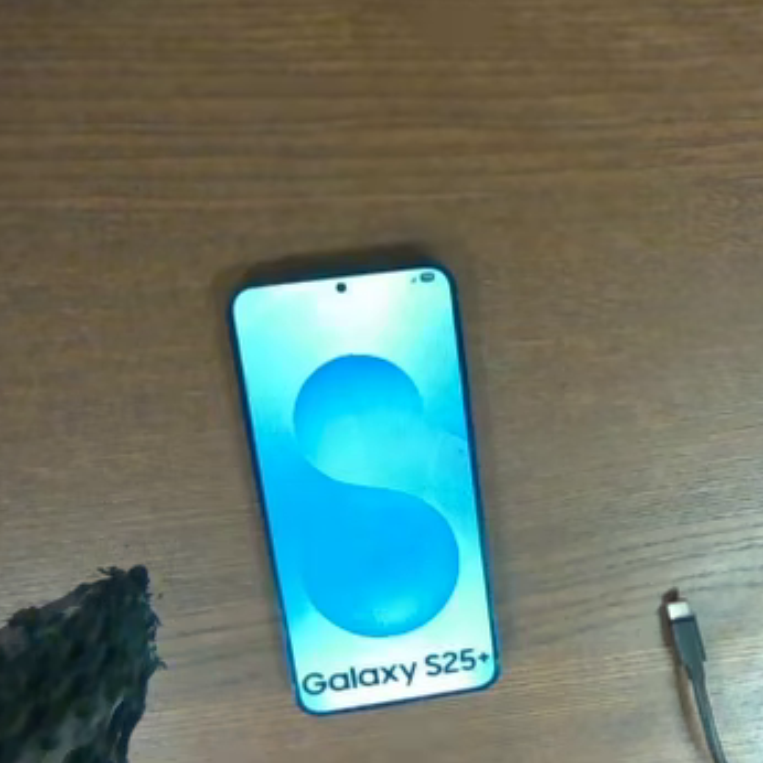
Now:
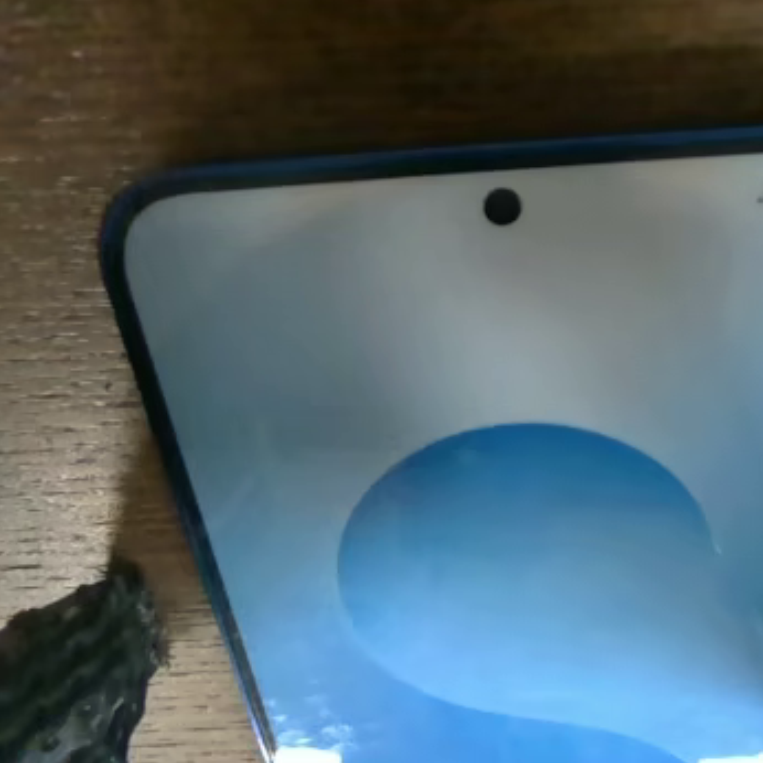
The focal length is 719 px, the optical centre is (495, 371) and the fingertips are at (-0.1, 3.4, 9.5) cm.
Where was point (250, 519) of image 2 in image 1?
[264, 396]
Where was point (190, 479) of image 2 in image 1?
[245, 383]
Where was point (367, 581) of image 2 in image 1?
[302, 419]
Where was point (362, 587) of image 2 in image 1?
[301, 423]
